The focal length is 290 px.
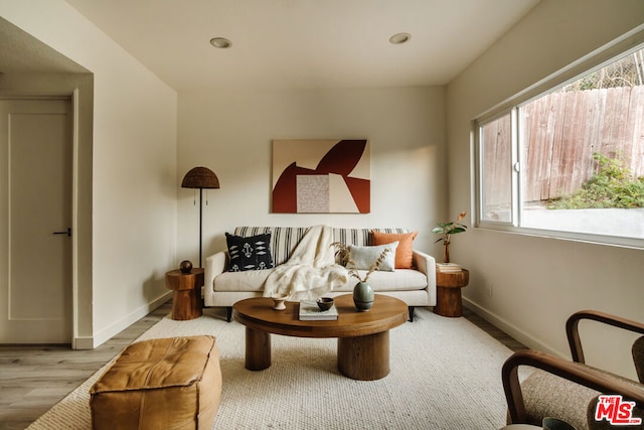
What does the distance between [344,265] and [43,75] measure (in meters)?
3.09

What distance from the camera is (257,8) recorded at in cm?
218

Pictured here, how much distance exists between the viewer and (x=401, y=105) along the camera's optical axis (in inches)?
144

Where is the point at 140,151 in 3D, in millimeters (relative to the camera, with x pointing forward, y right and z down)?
(2971, -1885, -658)

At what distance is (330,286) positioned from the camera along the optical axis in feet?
8.88

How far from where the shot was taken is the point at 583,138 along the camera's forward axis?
195 cm

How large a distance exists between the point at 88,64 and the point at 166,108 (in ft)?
3.96

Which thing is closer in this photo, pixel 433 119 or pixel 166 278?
pixel 166 278

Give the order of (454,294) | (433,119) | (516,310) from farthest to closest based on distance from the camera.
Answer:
(433,119) → (454,294) → (516,310)

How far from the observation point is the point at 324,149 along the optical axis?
3619 millimetres

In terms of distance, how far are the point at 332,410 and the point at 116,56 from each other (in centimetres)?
335

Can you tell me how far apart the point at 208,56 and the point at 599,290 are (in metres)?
3.68

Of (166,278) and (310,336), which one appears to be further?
(166,278)

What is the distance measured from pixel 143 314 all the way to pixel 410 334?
2.67m

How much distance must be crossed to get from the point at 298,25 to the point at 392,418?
9.33ft

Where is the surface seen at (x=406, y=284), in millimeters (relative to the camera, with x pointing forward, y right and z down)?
(2785, 818, 676)

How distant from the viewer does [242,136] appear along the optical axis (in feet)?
12.1

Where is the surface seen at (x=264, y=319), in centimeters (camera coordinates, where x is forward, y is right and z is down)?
(174, -35, 64)

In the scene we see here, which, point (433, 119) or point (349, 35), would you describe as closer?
point (349, 35)

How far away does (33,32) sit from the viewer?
1.86 m

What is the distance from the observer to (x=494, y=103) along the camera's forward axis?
8.92ft

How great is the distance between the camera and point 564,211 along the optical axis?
83.0 inches

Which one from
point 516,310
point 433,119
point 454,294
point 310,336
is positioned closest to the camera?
point 310,336
